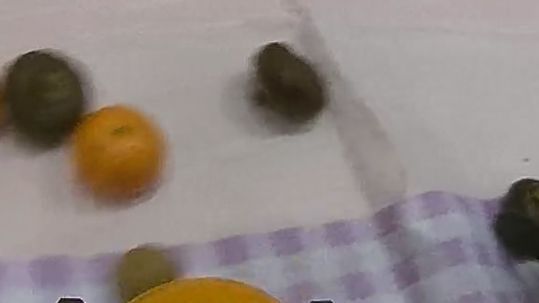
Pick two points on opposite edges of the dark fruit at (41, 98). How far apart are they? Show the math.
Physical size ≈ 3.9 cm
Edge pixels: (11, 128), (74, 66)
Size in the image = sqrt((74 - 11)^2 + (128 - 66)^2) = 88 px
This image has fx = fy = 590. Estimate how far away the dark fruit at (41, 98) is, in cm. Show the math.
Depth = focal length * physical size / size in the image = 590 * 3.9 / 88 = 26.1 cm
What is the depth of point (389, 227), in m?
0.258
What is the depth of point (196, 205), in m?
0.256
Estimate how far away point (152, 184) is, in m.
0.258
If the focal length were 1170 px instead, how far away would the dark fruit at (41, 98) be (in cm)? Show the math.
Depth = focal length * physical size / size in the image = 1170 * 3.9 / 88 = 51.9 cm
